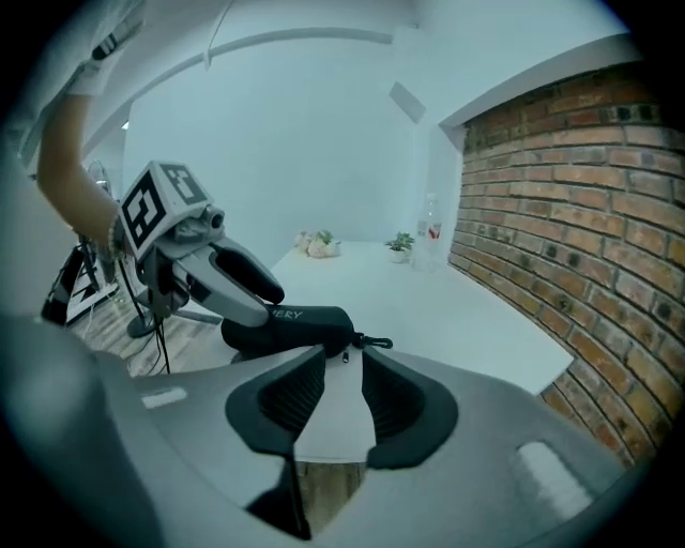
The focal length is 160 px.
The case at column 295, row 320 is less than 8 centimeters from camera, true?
no

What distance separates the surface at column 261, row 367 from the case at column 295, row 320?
9.9 centimeters

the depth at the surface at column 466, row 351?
18.2 centimeters

